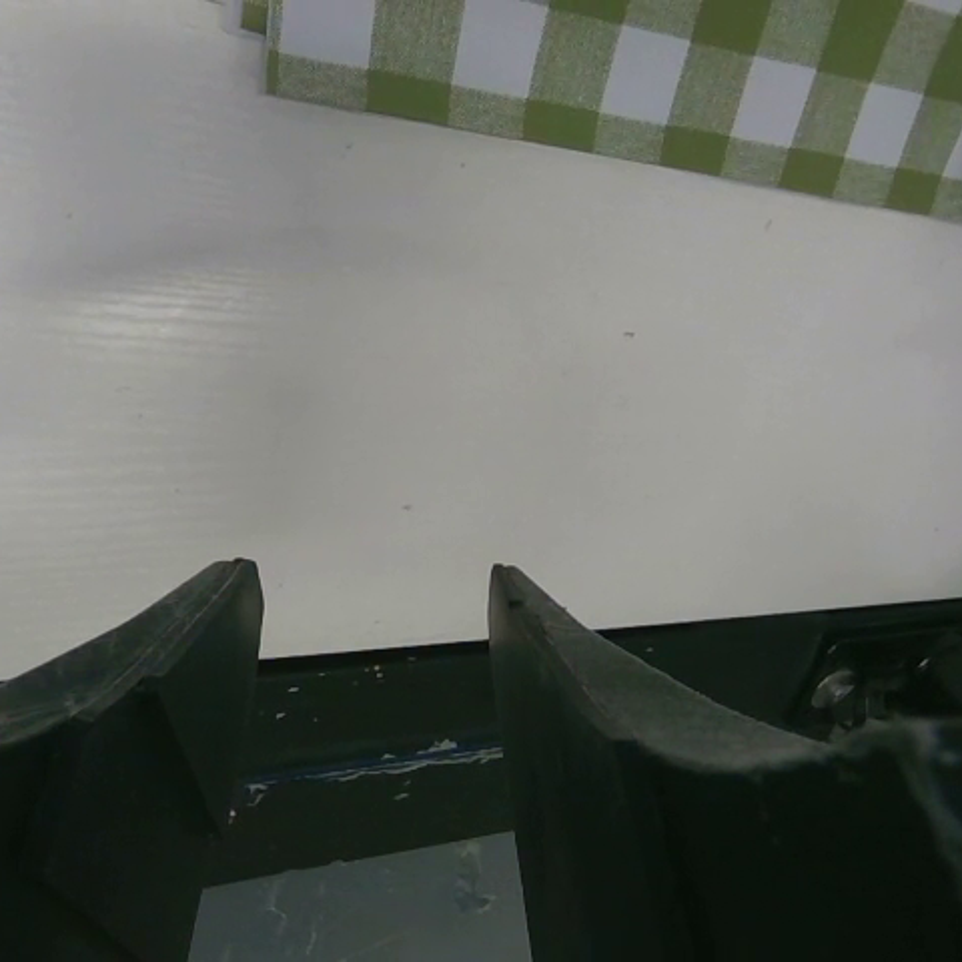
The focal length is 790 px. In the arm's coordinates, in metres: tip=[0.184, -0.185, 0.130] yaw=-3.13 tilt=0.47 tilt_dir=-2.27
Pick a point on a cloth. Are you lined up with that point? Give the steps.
Cloth: at (860, 101)
Where the gripper would land: (266, 351)
Gap right in the image ≈ 0.207 m
Gap up in the image ≈ 0.069 m
Image right, in the arm's axes = (cos(yaw), sin(yaw)) = (cos(-3.13), sin(-3.13)) = (-1.000, -0.012)
Image up, in the arm's axes = (-sin(yaw), cos(yaw)) = (0.012, -1.000)
Move = gap right × image right + gap up × image up = 0.207 × (-1.000, -0.012) + 0.069 × (0.012, -1.000) = (-0.206, -0.071) m
Target = tip + move = (0.184, -0.185) + (-0.206, -0.071) = (-0.022, -0.256) m
Distance to move = √((-0.206)² + (-0.071)²) = 0.218 m
Lined up (within 0.02 m)? 0.218 ≥ 0.02, so no
